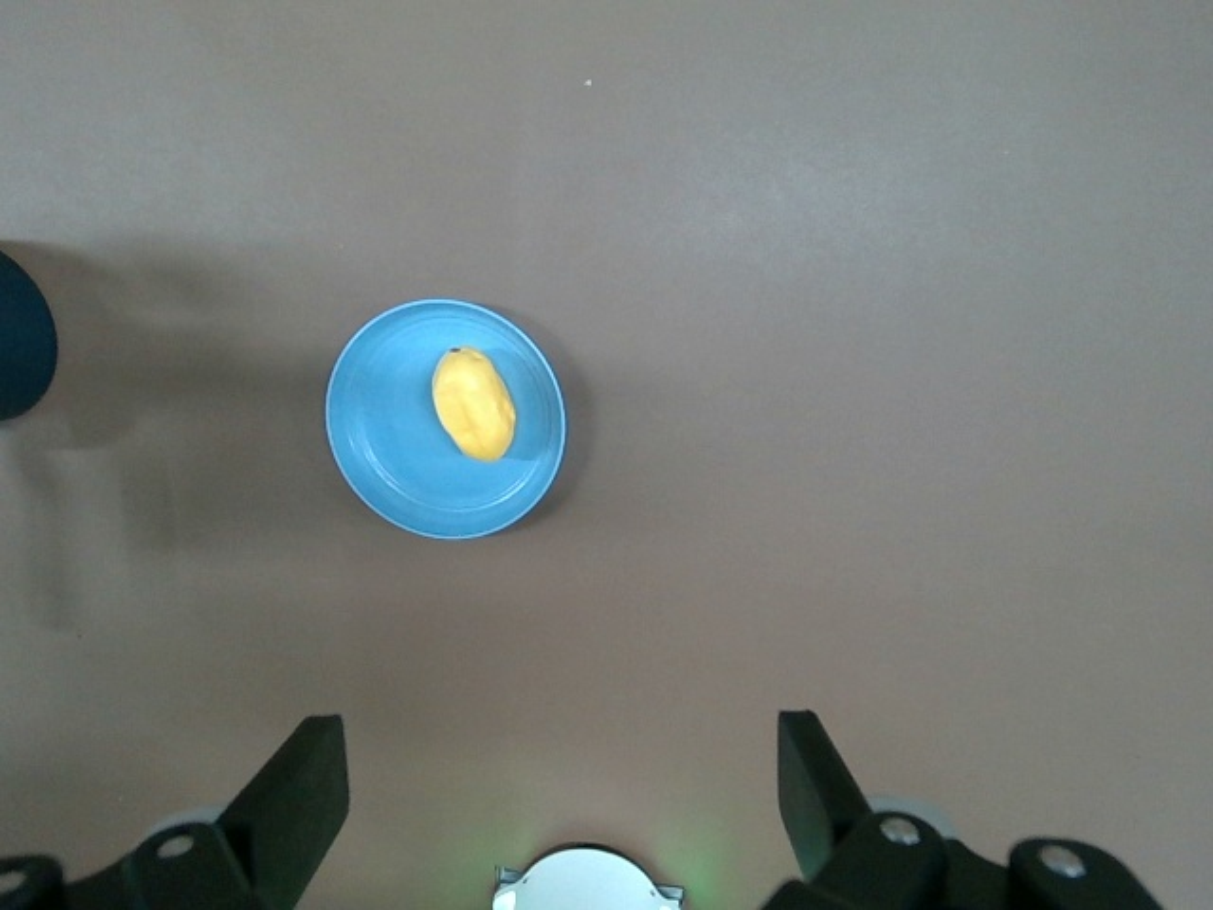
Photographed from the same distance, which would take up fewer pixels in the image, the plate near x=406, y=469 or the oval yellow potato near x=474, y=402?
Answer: the oval yellow potato
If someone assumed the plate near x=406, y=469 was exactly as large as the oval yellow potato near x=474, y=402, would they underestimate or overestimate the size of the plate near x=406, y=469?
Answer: underestimate
